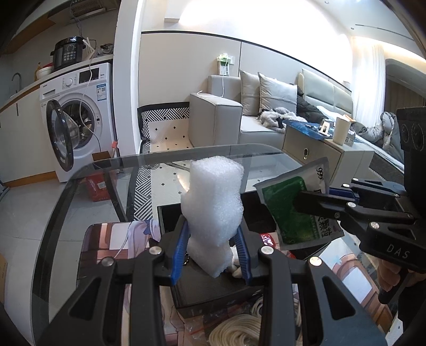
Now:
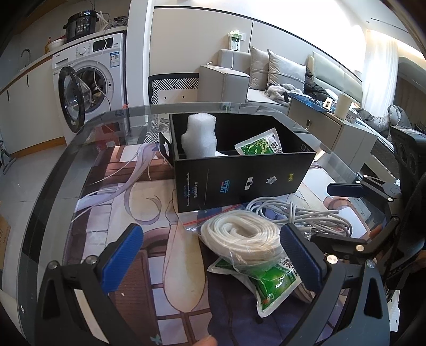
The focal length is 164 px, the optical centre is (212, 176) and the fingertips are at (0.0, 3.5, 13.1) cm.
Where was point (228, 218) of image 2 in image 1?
[235, 328]
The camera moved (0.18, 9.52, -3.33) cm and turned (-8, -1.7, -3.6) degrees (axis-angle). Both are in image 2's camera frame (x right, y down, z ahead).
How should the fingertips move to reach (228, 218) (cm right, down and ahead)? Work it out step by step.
Match in image 1: (235, 328)
Lens distortion: too large to triangulate
Depth by eye ≈ 16.2 cm
Right of the camera = (x - centre x) * depth / focal length = (228 - 212) * 16.2 / 164 = 1.6 cm
Down from the camera = (y - centre y) * depth / focal length = (218 - 176) * 16.2 / 164 = 4.1 cm
Offset = (right, down, depth) - fingertips = (1.6, 4.1, 16.2) - (0.0, 3.5, 13.1) = (1.6, 0.6, 3.1) cm
Between the fingers? no
